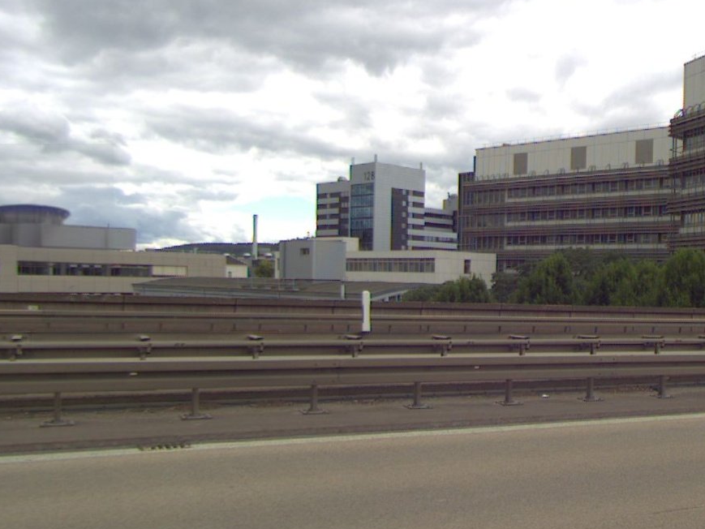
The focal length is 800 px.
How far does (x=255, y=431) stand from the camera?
28.1 ft

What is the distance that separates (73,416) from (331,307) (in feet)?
52.2

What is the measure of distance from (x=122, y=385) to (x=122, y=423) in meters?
1.37

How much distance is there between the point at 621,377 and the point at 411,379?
387cm

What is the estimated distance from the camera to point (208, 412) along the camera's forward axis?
9.08 m

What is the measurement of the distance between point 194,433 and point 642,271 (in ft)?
139

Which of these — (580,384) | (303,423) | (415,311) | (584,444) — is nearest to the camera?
(584,444)

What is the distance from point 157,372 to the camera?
29.3 feet

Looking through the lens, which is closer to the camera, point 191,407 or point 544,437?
point 544,437

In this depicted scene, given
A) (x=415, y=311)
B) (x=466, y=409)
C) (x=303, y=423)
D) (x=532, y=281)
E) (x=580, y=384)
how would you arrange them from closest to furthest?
(x=303, y=423)
(x=466, y=409)
(x=580, y=384)
(x=415, y=311)
(x=532, y=281)

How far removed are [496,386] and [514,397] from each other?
0.80m

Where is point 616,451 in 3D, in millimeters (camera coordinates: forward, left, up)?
(7225, -2492, -1712)

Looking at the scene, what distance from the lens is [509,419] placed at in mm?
9193

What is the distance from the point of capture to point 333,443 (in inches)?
308

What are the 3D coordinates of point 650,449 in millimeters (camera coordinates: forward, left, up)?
(7281, -2857, -1711)

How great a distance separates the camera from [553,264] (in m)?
56.8

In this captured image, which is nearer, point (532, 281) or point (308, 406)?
point (308, 406)

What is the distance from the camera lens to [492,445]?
7.59 meters

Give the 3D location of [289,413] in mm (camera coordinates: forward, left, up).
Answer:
(9120, 665, -1586)

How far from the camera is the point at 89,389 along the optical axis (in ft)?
31.8

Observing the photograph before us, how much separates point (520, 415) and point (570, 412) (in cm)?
73

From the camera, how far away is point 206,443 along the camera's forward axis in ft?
25.7

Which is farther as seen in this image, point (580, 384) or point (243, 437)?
point (580, 384)
